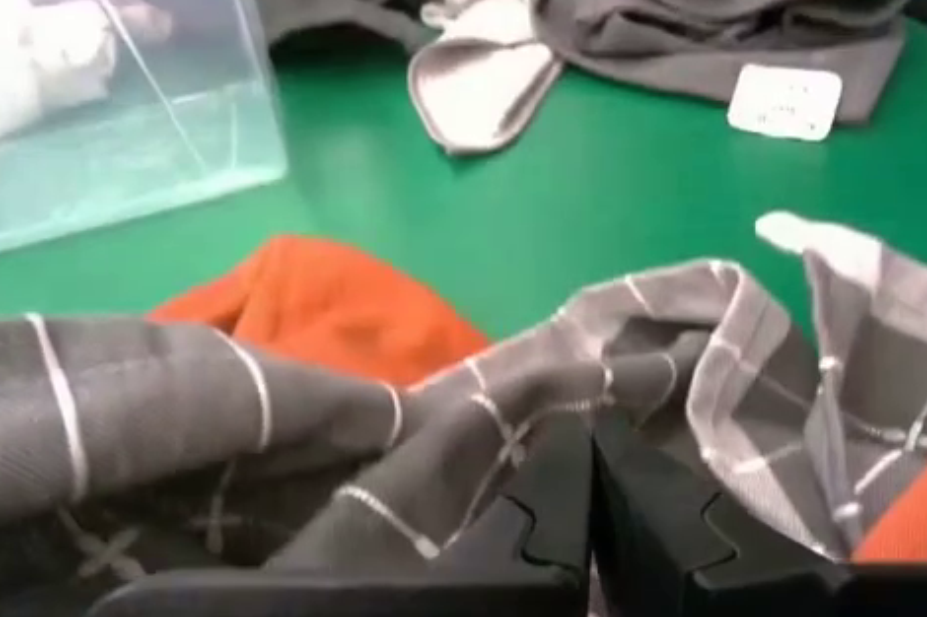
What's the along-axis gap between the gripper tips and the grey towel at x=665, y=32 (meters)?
0.321 meters
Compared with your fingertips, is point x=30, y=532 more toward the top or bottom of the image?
bottom
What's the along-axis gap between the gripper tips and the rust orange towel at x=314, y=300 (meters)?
0.128 meters
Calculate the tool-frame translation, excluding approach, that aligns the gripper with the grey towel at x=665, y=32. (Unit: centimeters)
7.3 centimeters to the right, then 9.6 centimeters up
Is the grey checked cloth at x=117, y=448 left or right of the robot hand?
left
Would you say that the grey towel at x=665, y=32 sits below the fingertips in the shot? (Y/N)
N
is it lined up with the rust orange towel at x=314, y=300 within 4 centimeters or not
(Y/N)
N
